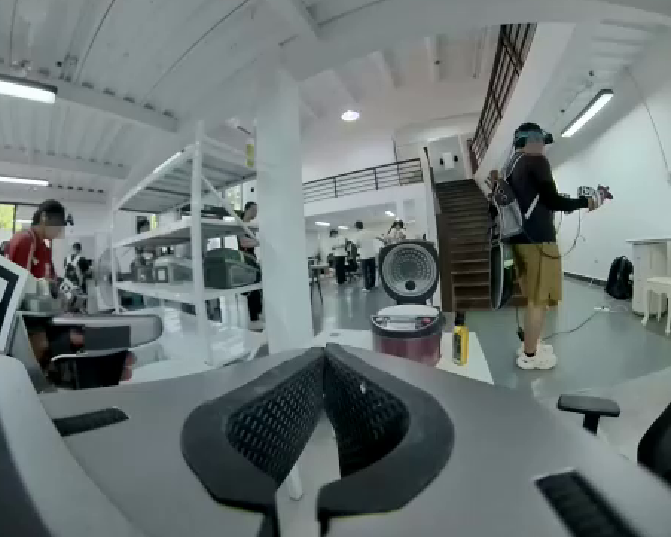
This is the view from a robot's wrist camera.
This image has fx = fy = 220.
What distance separates point column 139, row 275 from the camera (m)? Answer in a sentence.
=> I'd estimate 1.88 m.
Depth check: which is nearer the camera, point column 392, row 274 or point column 287, row 136? Answer in a sentence.
=> Point column 392, row 274 is closer to the camera.
Point column 268, row 185 or point column 305, row 145: which one is nearer the camera? Tell me briefly.
=> point column 268, row 185
Does point column 360, row 33 or point column 377, row 139 sit farther from the camera? Answer in a sentence.
=> Point column 377, row 139 is the farther one.
Checking: how far is point column 268, row 185 from point column 377, row 139 (m)? Answer in a sentence.
=> My estimate is 6.11 m.
Point column 305, row 145 and point column 139, row 275: distance (m)? Answer in a sentence.
=> It's about 6.83 m.
